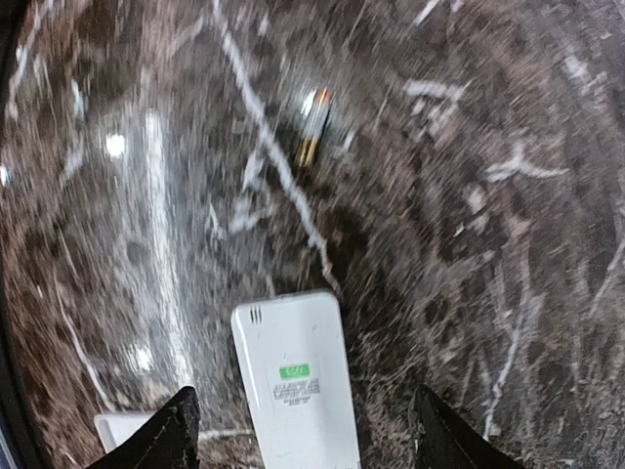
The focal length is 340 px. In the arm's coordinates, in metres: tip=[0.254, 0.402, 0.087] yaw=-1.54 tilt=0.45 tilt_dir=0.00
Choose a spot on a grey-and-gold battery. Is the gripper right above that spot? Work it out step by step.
Grey-and-gold battery: pixel (319, 109)
Where the gripper would land: (302, 341)
Gap right in the picture: about 0.010 m
Gap up in the picture: about 0.122 m
Picture right, in the arm's axes = (cos(yaw), sin(yaw)) = (cos(-1.54), sin(-1.54)) = (0.031, -1.000)
Picture up, in the arm's axes = (-sin(yaw), cos(yaw)) = (1.000, 0.031)
Move = gap right * picture right + gap up * picture up = 0.010 * (0.031, -1.000) + 0.122 * (1.000, 0.031) = (0.122, -0.006) m
Goal = tip + move = (0.254, 0.402) + (0.122, -0.006) = (0.376, 0.396) m
Length of the move = sqrt(0.122^2 + (-0.006)^2) = 0.122 m
Lined up (within 0.02 m)? 0.122 >= 0.02, so no
